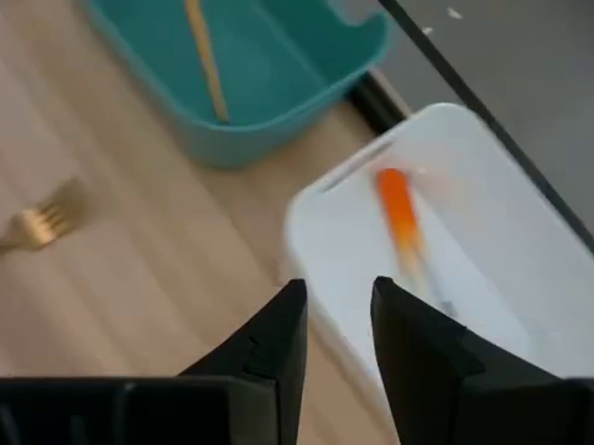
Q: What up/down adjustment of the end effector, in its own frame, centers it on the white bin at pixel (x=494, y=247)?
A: The gripper's vertical error to the white bin at pixel (x=494, y=247), expressed in its own frame, is 5.2cm down.
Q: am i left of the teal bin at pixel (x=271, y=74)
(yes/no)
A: no
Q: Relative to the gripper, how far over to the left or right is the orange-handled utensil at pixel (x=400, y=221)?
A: Laterally, the orange-handled utensil at pixel (x=400, y=221) lies away from the gripper tips by 5.6cm to the right.
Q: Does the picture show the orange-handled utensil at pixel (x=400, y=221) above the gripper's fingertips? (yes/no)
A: Yes.
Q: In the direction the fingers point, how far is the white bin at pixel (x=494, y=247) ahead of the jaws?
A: The white bin at pixel (x=494, y=247) lies ahead of the gripper tips, along the gripper axis, by 14.7cm.
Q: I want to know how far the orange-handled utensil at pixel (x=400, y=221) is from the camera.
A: The orange-handled utensil at pixel (x=400, y=221) is at a depth of 28.2cm.
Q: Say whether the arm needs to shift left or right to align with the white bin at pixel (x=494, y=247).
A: From the hand's current position, the white bin at pixel (x=494, y=247) is to the right.
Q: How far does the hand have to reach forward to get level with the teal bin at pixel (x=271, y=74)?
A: The teal bin at pixel (x=271, y=74) lies ahead of the gripper tips, along the gripper axis, by 22.2cm.
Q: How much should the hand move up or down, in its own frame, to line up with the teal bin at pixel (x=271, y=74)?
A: From the hand camera's perspective, the teal bin at pixel (x=271, y=74) is offset from the gripper centerline by 5.6cm up.
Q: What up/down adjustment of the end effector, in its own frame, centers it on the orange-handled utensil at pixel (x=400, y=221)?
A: The gripper's vertical error to the orange-handled utensil at pixel (x=400, y=221), expressed in its own frame, is 4.2cm down.
